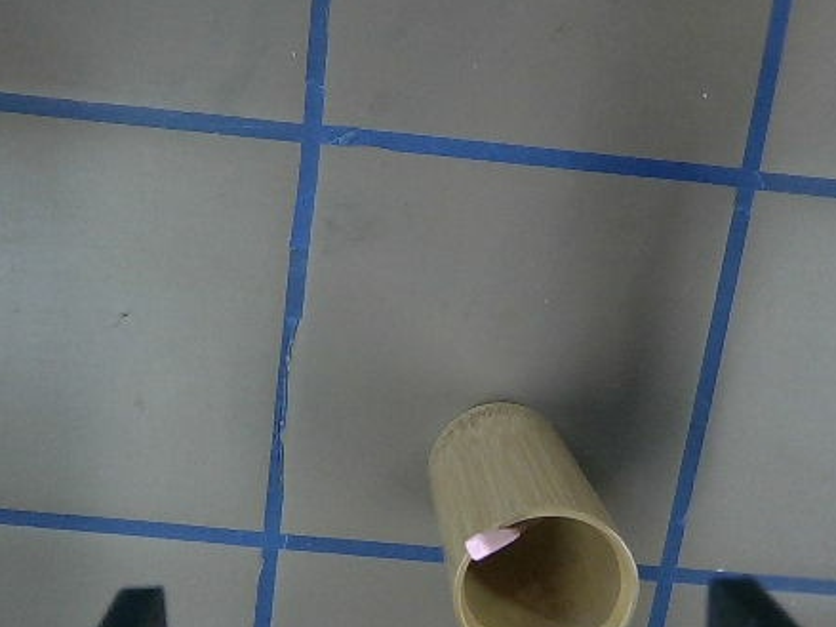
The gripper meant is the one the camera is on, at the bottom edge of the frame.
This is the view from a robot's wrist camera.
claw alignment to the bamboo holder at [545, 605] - right 0.076 metres, then down 0.132 metres
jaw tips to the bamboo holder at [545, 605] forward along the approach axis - 0.265 metres
